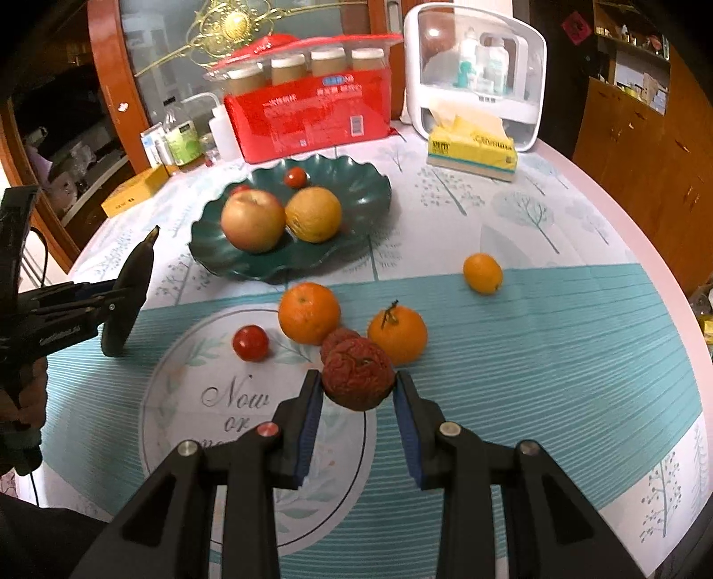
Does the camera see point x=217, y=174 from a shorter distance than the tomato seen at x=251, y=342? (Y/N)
N
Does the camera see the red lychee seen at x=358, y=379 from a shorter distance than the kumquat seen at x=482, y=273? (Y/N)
Y
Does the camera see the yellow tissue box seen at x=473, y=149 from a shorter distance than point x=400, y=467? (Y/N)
N
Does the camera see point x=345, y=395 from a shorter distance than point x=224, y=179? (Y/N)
Y
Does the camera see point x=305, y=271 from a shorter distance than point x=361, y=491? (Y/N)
N
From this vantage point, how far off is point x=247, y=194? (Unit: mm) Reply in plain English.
The camera sees point x=247, y=194 at a depth of 234 millimeters.
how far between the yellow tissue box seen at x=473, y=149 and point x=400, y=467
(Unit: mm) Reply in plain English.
The segment joining the yellow tissue box seen at x=473, y=149 and point x=400, y=467 has a length of 386 millimeters.
